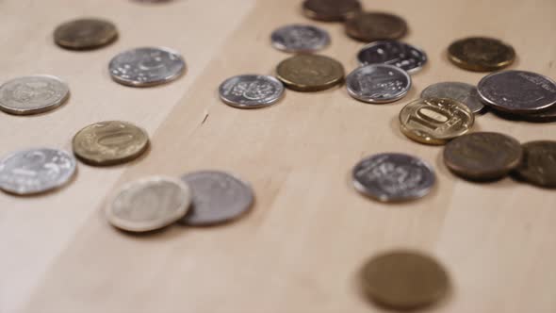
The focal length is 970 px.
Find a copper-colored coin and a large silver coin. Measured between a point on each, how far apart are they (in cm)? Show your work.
Copper-colored coin: at (481, 54), depth ≈ 32.6 cm
Large silver coin: at (149, 204), depth ≈ 25.8 cm
Gap across the image ≈ 11.3 cm
Depth gap = 32.6 − 25.8 = 6.8 cm
Total distance = √(gap across the image² + depth gap²) = √(11.3² + 6.8²) = 13.2 cm
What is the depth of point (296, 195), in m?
0.27
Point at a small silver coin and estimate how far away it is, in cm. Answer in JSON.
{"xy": [393, 177], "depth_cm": 26.7}
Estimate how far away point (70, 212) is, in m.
0.26
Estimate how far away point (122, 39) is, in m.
0.34
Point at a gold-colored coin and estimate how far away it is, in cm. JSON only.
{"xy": [109, 142], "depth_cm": 28.3}
